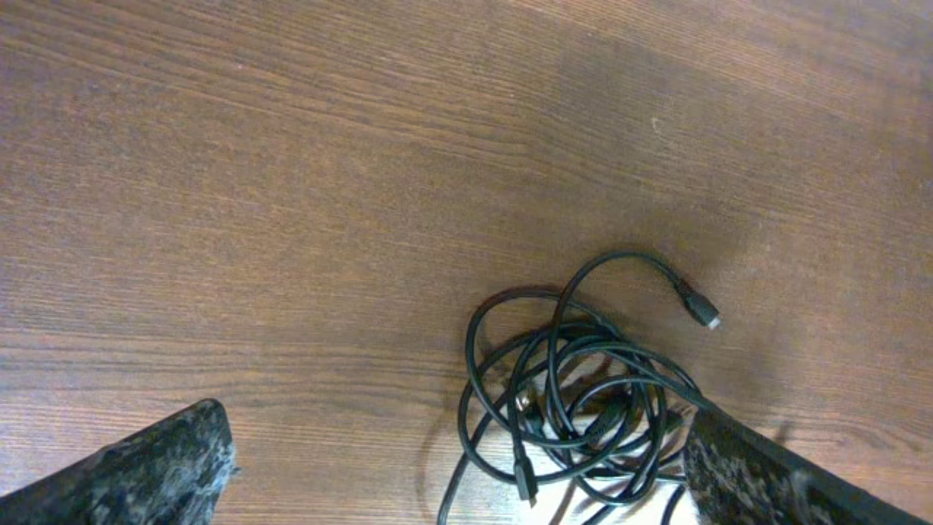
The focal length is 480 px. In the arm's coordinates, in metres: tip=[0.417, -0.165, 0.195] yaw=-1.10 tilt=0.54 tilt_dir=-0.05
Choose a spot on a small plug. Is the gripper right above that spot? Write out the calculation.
Small plug: pixel (526, 481)
Where the gripper would land: (372, 319)
Offset right in the picture ≈ 0.087 m
Offset up in the picture ≈ -0.095 m
Picture right, in the arm's axes = (cos(yaw), sin(yaw)) = (cos(-1.10), sin(-1.10)) = (0.454, -0.891)
Picture up, in the arm's axes = (-sin(yaw), cos(yaw)) = (0.891, 0.454)
Move = offset right × picture right + offset up × picture up = 0.087 × (0.454, -0.891) + (-0.095) × (0.891, 0.454) = (-0.045, -0.121) m
Target = tip + move = (0.417, -0.165) + (-0.045, -0.121) = (0.372, -0.286) m
Length of the move = √((-0.045)² + (-0.121)²) = 0.129 m
Lined up (within 0.02 m)? 0.129 ≥ 0.02, so no
